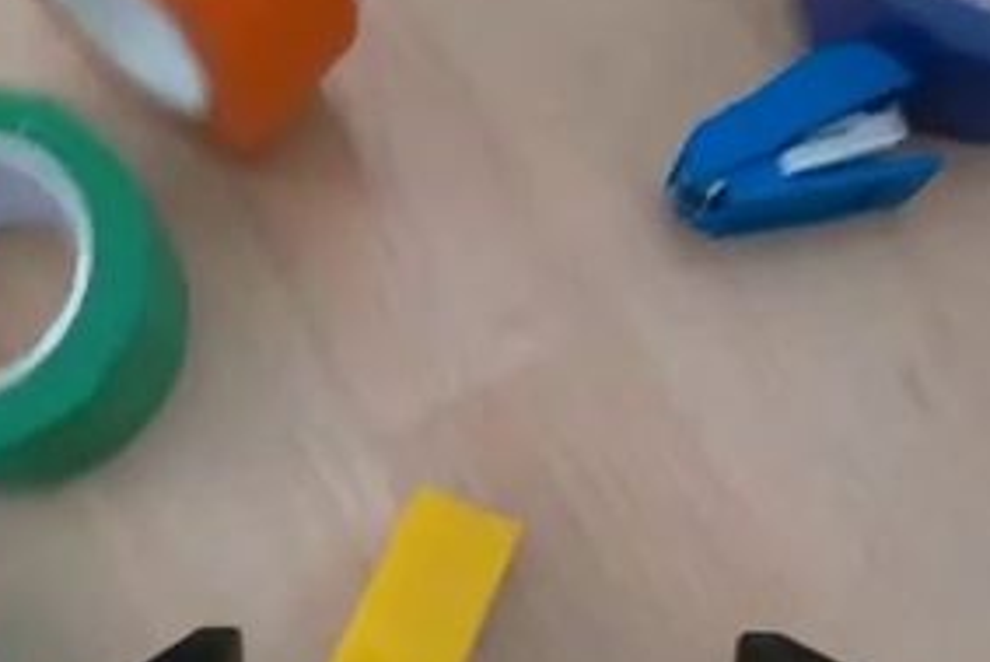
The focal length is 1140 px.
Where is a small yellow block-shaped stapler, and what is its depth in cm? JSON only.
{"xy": [421, 618], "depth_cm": 16.3}
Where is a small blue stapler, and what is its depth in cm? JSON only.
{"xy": [809, 145], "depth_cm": 18.0}
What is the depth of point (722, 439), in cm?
18.6
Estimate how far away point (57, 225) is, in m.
0.197
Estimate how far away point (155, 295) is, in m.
0.175
